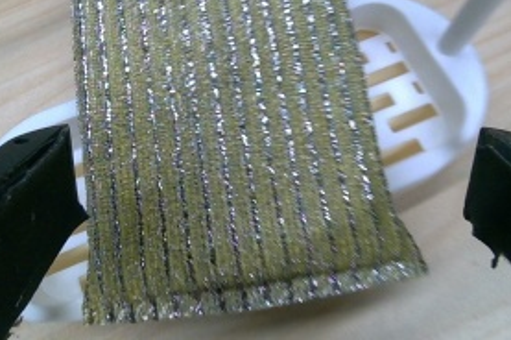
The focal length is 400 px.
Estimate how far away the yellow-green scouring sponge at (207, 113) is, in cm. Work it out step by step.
Actual span ≈ 8.2 cm
Edge pixels: (82, 135), (366, 87)
Span in pixels = √((366 − 82)² + (135 − 87)²) = 288 px
Depth = focal length × actual span ÷ span in pixels = 400 × 8.2 ÷ 288 = 11.4 cm
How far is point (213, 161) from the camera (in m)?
0.111
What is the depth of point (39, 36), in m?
0.171
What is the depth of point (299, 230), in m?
0.103
